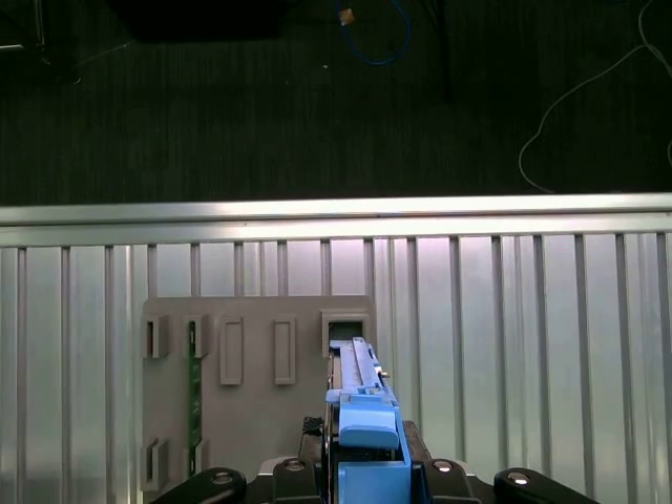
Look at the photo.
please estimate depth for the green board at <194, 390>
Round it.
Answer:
The camera is 35 cm from the green board at <194, 390>.
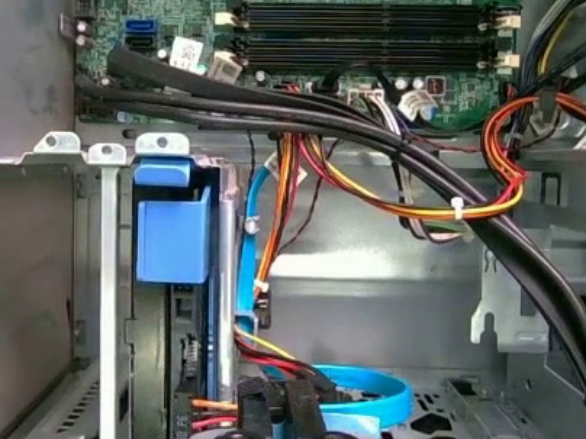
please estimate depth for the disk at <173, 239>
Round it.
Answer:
The camera is 18 cm from the disk at <173, 239>.
